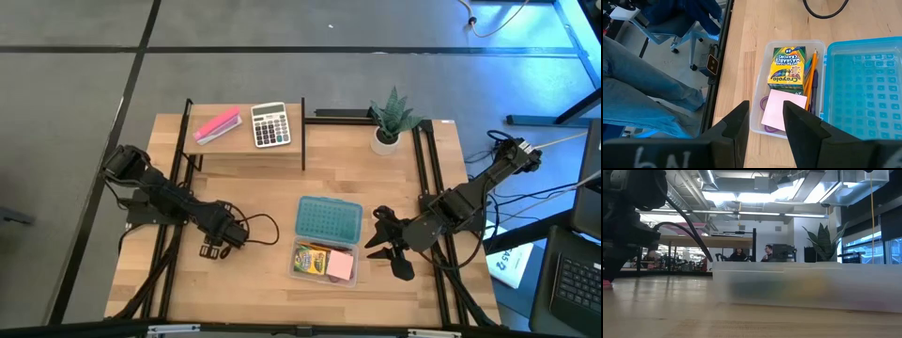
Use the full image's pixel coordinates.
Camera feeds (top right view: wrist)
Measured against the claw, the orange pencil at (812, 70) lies right.
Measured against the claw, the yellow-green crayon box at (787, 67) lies right.
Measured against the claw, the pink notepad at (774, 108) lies right.
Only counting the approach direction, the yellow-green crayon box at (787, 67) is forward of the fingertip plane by 21 centimeters.
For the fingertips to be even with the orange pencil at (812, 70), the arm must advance 22 centimeters.
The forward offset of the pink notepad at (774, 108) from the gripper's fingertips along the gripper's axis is 18 centimeters.
